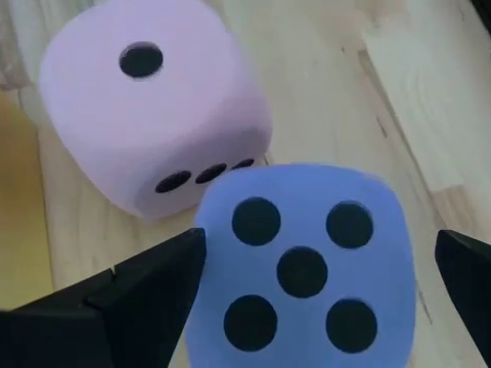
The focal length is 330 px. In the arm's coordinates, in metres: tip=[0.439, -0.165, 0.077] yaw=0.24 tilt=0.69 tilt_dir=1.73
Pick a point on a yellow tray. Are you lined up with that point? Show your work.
Yellow tray: at (7, 271)
Going straight down, the gripper lands at: (322, 242)
Gap right in the picture ≈ -0.131 m
Gap up in the picture ≈ -0.007 m
Picture right, in the arm's axes = (cos(yaw), sin(yaw)) = (cos(0.24), sin(0.24)) = (0.971, 0.238)
Picture up, in the arm's axes = (-sin(yaw), cos(yaw)) = (-0.238, 0.971)
Move = gap right * picture right + gap up * picture up = -0.131 * (0.971, 0.238) + (-0.007) * (-0.238, 0.971) = (-0.126, -0.038) m
Target = tip + move = (0.439, -0.165) + (-0.126, -0.038) = (0.313, -0.203) m
Distance to move = sqrt((-0.126)^2 + (-0.038)^2) = 0.132 m
Lined up (within 0.02 m)? 0.132 >= 0.02, so no
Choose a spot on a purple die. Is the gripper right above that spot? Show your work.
Purple die: at (305, 305)
Going straight down, the gripper lands at: (322, 242)
Gap right in the picture ≈ -0.006 m
Gap up in the picture ≈ -0.020 m
Picture right, in the arm's axes = (cos(yaw), sin(yaw)) = (cos(0.24), sin(0.24)) = (0.971, 0.238)
Picture up, in the arm's axes = (-sin(yaw), cos(yaw)) = (-0.238, 0.971)
Move = gap right * picture right + gap up * picture up = -0.006 * (0.971, 0.238) + (-0.020) * (-0.238, 0.971) = (-0.001, -0.021) m
Target = tip + move = (0.439, -0.165) + (-0.001, -0.021) = (0.438, -0.186) m
Distance to move = sqrt((-0.001)^2 + (-0.021)^2) = 0.021 m
Lined up (within 0.02 m)? 0.021 >= 0.02, so no
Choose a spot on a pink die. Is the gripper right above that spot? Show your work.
Pink die: at (154, 103)
Going straight down, the gripper lands at: (322, 242)
Gap right in the picture ≈ -0.063 m
Gap up in the picture ≈ 0.051 m
Picture right, in the arm's axes = (cos(yaw), sin(yaw)) = (cos(0.24), sin(0.24)) = (0.971, 0.238)
Picture up, in the arm's axes = (-sin(yaw), cos(yaw)) = (-0.238, 0.971)
Move = gap right * picture right + gap up * picture up = -0.063 * (0.971, 0.238) + 0.051 * (-0.238, 0.971) = (-0.073, 0.035) m
Target = tip + move = (0.439, -0.165) + (-0.073, 0.035) = (0.366, -0.130) m
Distance to move = sqrt((-0.073)^2 + 0.035^2) = 0.081 m
Lined up (within 0.02 m)? 0.081 >= 0.02, so no
